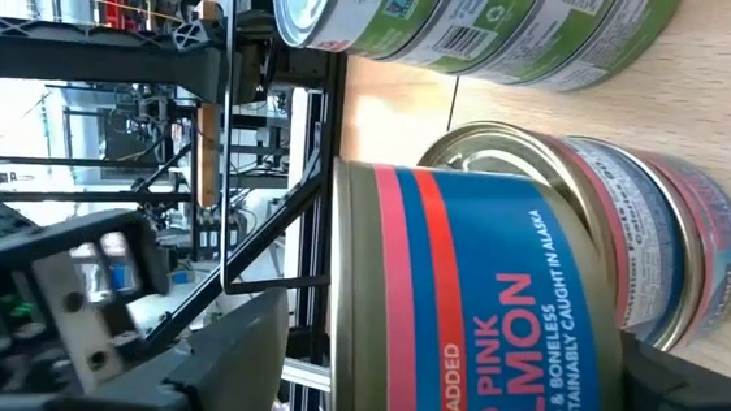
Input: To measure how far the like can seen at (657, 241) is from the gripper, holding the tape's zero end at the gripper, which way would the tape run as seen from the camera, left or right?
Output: right
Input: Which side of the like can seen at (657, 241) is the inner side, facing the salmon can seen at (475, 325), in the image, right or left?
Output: left
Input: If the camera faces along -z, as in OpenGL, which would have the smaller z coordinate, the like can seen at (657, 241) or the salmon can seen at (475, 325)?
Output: the like can
